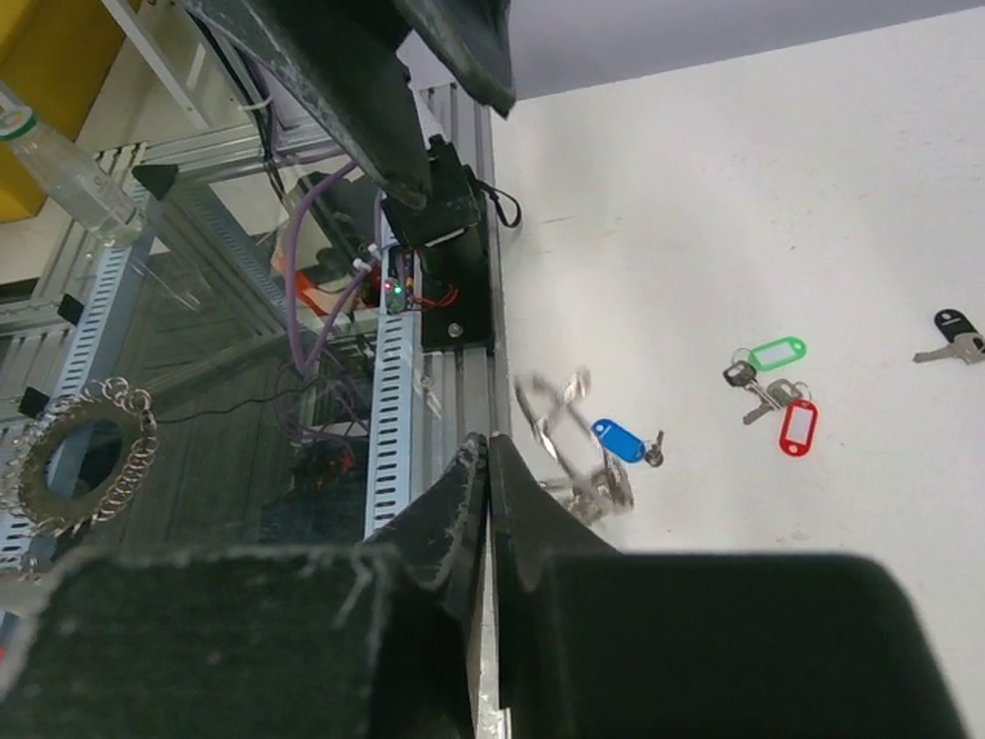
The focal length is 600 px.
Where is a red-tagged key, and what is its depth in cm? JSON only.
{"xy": [802, 411], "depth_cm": 46.9}
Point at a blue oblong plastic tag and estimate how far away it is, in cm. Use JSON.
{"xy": [617, 439], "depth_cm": 48.6}
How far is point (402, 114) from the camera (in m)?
0.143
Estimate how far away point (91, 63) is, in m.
2.350
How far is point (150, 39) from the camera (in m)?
1.895
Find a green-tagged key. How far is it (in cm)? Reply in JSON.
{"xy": [785, 350], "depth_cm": 49.9}
